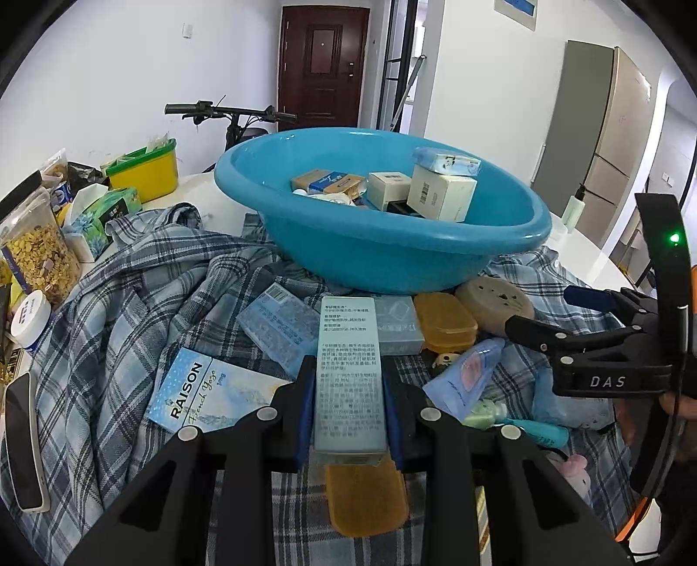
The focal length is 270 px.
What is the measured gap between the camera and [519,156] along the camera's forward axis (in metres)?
1.404

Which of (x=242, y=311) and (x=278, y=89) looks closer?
(x=242, y=311)

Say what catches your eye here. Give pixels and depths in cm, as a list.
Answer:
- plaid shirt [131, 314]: 15.5 cm
- blue basin [384, 257]: 17.5 cm

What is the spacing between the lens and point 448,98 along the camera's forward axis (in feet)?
3.807

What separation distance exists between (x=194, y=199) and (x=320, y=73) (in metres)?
3.932

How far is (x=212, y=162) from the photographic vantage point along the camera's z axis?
4.419ft

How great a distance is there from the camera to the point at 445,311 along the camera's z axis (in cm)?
19.8

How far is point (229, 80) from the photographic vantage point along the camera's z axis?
50.39 inches

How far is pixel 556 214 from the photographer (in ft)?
4.414

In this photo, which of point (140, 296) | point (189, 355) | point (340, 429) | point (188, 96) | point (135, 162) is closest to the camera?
point (340, 429)

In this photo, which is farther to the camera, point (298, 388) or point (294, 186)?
point (294, 186)

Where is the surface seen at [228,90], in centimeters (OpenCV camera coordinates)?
(-83.0, -141.9, 132.2)

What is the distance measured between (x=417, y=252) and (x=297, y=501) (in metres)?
0.169

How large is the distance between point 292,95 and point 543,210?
164.85 inches

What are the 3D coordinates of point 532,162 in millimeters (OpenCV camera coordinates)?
(1338, -950, 1419)

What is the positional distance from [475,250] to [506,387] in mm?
120

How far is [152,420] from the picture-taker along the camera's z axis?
4.60 inches

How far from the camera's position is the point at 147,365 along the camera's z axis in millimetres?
137
